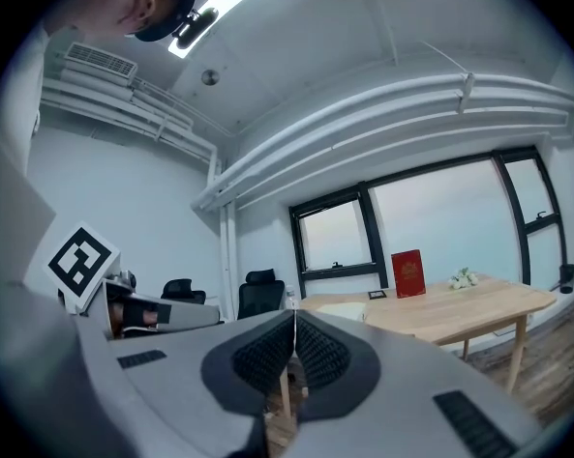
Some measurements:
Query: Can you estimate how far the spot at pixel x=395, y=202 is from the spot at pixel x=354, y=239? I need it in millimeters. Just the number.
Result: 563
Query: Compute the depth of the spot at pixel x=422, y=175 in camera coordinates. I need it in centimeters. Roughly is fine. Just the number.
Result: 109
